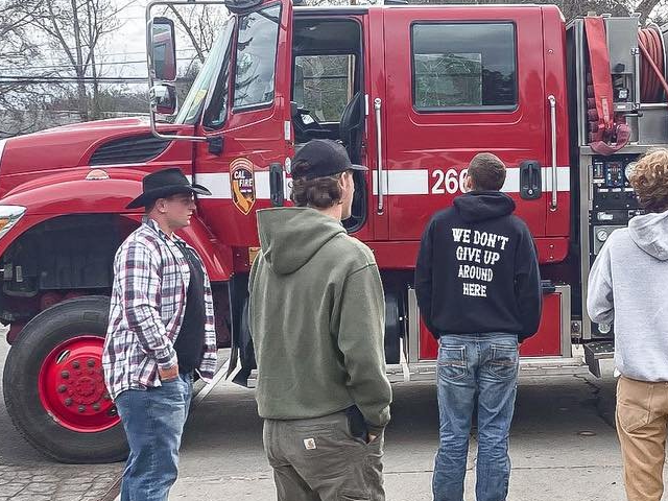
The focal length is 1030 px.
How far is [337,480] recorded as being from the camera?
3190 mm

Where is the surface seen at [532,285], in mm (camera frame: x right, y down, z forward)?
(929, 164, 4766)

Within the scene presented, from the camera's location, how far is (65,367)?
6.63 m

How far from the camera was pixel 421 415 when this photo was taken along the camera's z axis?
25.0 ft

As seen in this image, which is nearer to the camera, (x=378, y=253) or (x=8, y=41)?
(x=378, y=253)

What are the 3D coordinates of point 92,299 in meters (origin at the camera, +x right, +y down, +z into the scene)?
(-1.49, 0.30, 6.72)

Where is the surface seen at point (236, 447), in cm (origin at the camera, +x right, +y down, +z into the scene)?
(-63, 129, 696)

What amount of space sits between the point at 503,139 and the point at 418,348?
1425 mm

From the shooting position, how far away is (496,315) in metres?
4.72

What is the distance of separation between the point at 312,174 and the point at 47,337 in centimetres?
380

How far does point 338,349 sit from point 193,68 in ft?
15.1

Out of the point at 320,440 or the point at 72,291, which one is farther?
the point at 72,291

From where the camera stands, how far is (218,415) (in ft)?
25.8

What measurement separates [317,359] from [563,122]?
3.76 metres

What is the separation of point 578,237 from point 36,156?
360 centimetres

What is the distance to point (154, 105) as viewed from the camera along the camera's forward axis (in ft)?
22.6

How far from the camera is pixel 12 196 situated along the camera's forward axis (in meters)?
6.76

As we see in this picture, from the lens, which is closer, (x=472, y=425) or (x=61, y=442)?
(x=472, y=425)

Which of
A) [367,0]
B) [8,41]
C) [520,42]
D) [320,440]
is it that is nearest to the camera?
[320,440]

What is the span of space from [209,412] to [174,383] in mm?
3584

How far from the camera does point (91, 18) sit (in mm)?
39736

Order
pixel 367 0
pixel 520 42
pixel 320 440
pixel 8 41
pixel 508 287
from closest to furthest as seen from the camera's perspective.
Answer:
pixel 320 440
pixel 508 287
pixel 520 42
pixel 367 0
pixel 8 41

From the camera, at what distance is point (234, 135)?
22.0 feet
